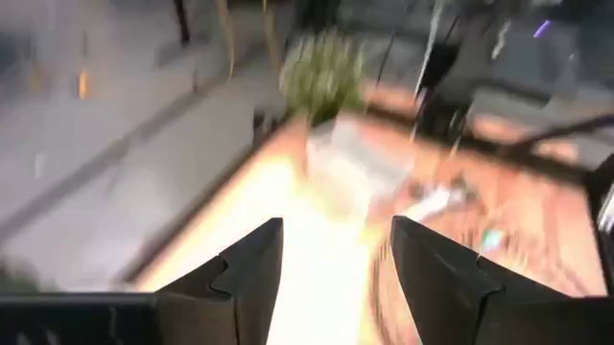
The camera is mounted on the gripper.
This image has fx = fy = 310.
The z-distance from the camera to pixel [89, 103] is 222.9 cm.
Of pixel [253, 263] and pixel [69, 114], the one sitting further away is pixel [69, 114].
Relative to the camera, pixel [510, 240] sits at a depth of 58.1 cm.
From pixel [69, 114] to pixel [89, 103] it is 16.0 cm.
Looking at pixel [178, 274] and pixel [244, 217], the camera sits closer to pixel [178, 274].
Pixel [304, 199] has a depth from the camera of 62.8 cm.
